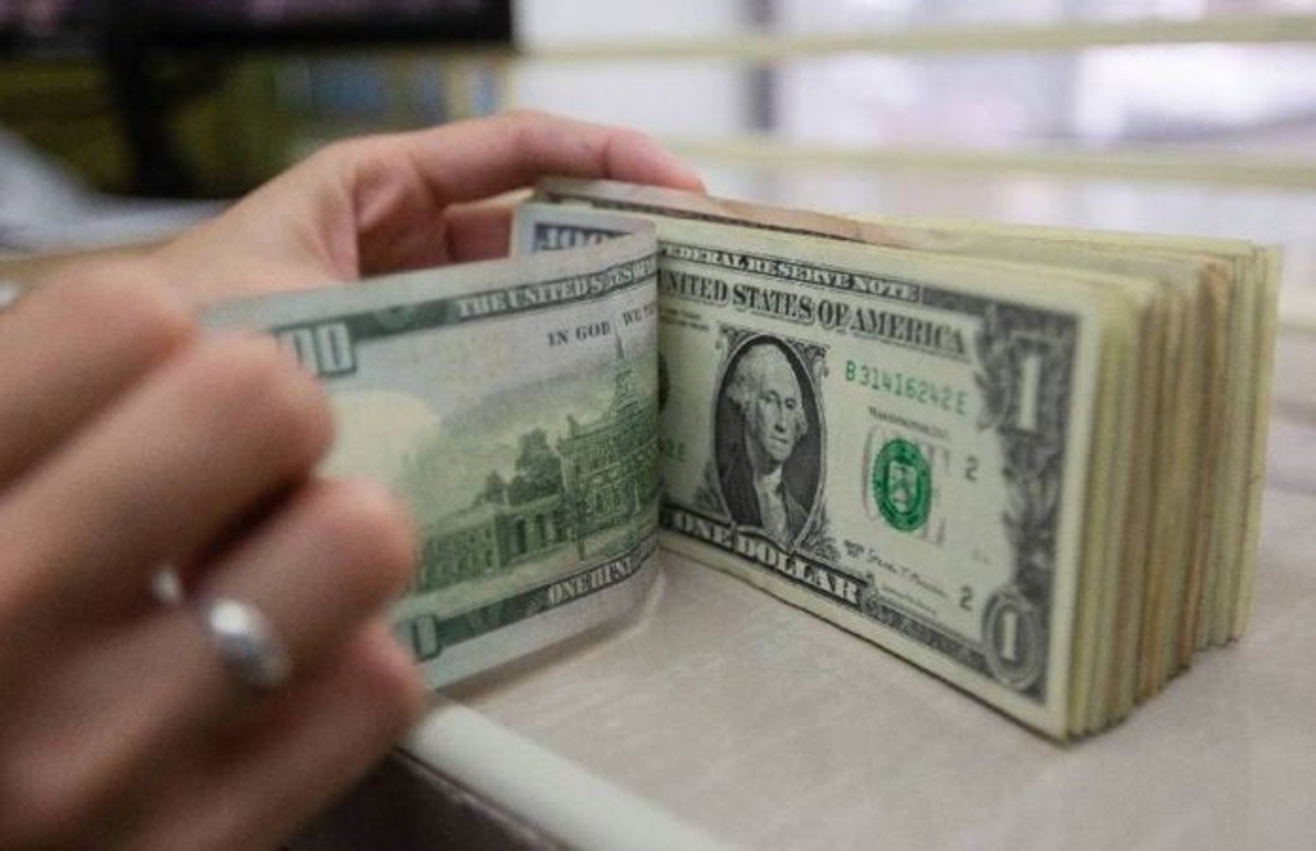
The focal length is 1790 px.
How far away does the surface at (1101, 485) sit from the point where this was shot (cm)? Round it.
25 centimeters
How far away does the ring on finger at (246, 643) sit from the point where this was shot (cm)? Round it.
22 centimeters
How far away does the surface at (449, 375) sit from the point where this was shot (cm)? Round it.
28 centimeters
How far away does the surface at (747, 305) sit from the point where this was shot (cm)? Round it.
31 centimeters
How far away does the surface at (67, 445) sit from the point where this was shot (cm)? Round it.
22 centimeters
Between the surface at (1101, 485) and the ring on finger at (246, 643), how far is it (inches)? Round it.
5 inches
